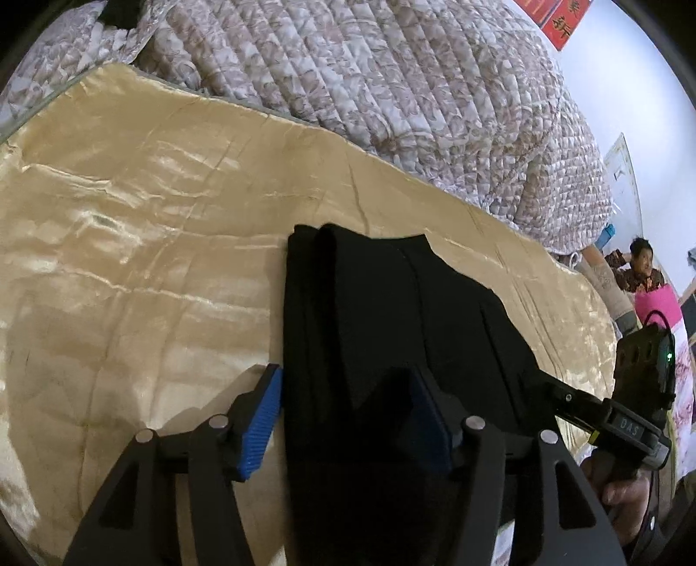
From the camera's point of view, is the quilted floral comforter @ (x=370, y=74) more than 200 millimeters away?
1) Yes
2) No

1

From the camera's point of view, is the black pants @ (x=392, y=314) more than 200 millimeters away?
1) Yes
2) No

2

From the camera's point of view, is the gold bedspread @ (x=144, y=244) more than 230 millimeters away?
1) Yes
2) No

2

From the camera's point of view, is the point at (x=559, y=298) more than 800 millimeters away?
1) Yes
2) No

2

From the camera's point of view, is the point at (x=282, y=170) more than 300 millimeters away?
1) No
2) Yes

1

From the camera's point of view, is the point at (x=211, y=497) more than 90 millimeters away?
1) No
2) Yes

1

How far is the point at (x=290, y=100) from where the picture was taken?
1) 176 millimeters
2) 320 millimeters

2

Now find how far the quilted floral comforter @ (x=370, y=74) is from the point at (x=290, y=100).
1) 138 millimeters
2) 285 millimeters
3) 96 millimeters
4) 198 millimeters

1

